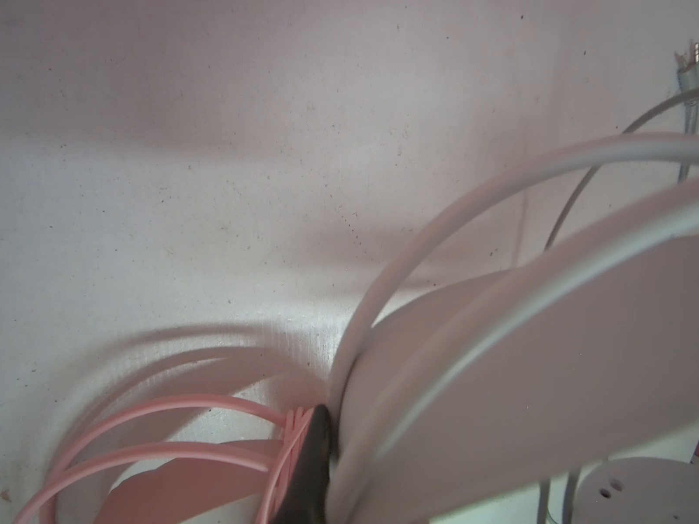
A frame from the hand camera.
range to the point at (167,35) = 13 centimetres
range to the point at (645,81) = 25 centimetres
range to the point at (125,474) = 17 centimetres
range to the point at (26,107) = 12 centimetres
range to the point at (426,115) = 19 centimetres
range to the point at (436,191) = 20 centimetres
